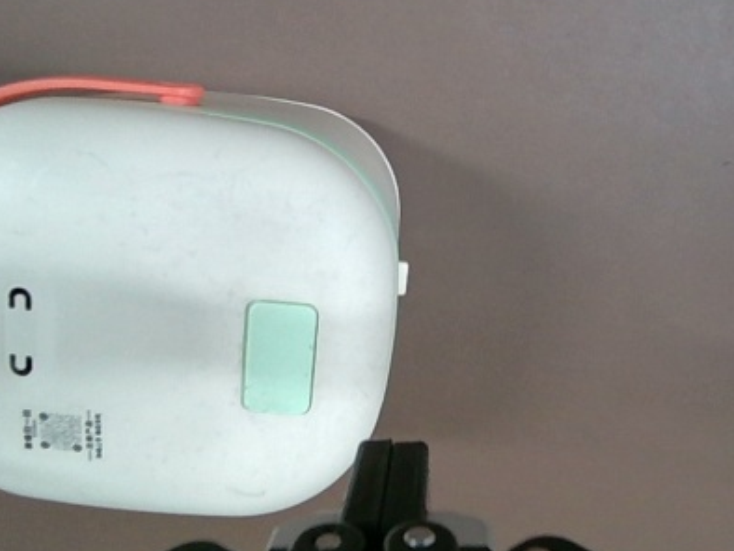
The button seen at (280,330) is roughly 25 millimeters across.
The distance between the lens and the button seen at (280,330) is 257 millimeters.
